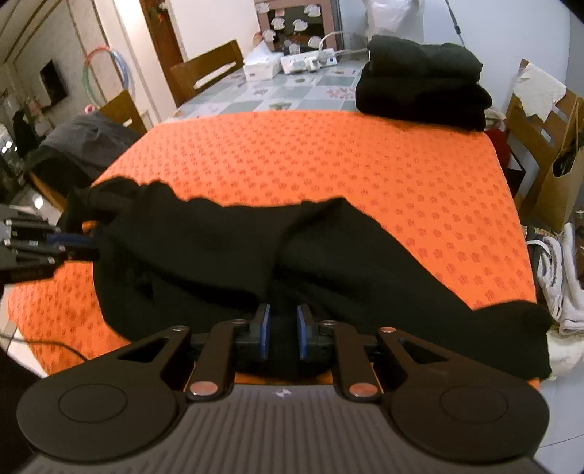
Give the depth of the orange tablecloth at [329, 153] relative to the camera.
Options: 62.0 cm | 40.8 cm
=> 40.8 cm
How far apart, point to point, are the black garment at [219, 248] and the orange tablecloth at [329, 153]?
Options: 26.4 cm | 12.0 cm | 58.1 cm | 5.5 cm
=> 26.4 cm
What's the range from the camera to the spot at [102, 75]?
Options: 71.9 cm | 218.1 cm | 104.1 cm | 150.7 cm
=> 218.1 cm
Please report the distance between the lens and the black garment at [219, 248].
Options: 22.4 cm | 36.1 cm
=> 22.4 cm
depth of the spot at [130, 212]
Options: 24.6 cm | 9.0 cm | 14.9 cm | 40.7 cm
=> 24.6 cm
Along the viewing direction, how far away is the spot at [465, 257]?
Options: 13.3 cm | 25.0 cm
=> 25.0 cm
